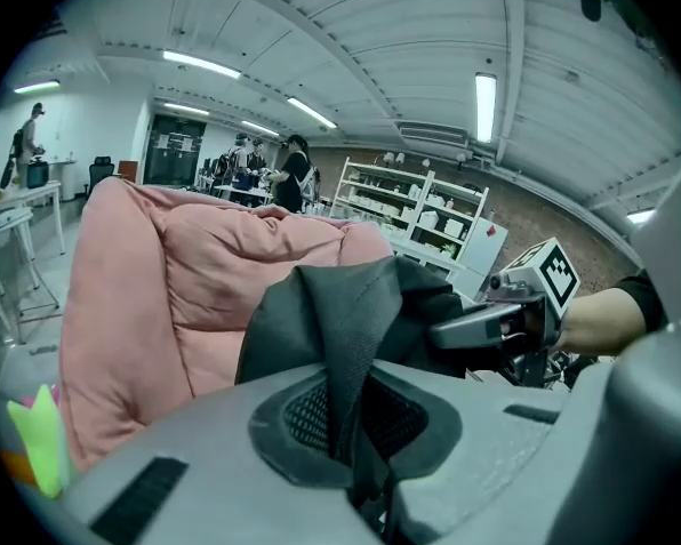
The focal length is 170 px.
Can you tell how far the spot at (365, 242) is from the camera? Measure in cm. I'd estimate 46.7 centimetres.
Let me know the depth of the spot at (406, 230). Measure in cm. Around 329.8 centimetres.
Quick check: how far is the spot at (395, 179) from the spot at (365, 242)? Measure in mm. Roughly 3723 millimetres in a straight line.
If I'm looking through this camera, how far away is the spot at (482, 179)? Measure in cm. Looks like 262.6 centimetres.
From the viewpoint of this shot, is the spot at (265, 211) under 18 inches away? Yes
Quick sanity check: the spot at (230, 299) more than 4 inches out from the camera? Yes
